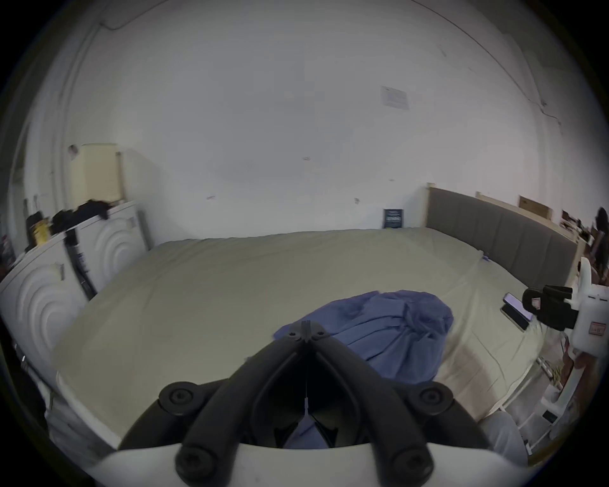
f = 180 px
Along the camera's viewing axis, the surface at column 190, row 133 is 92 centimeters out.
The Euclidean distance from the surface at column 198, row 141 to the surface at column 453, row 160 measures 196 centimeters.
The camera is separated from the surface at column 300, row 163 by 106 centimeters.
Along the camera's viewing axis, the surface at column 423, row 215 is 122 centimeters out.
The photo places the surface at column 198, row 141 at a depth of 95 centimeters.
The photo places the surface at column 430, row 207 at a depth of 119 centimeters.
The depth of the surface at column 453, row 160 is 106 centimeters.
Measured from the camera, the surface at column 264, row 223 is 119 centimeters away.
